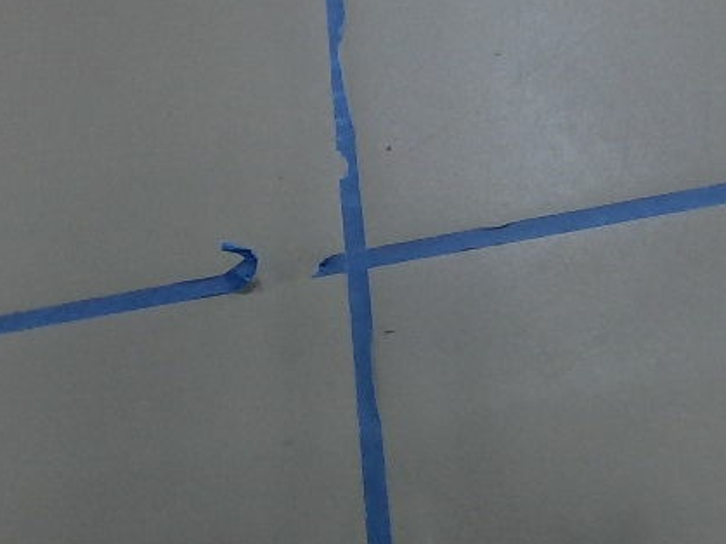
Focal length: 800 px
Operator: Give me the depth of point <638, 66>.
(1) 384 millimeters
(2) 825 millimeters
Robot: (1)
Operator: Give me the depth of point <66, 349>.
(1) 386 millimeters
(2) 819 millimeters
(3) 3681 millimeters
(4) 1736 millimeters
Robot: (1)
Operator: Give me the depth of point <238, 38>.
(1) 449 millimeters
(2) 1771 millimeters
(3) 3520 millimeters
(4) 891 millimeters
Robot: (1)
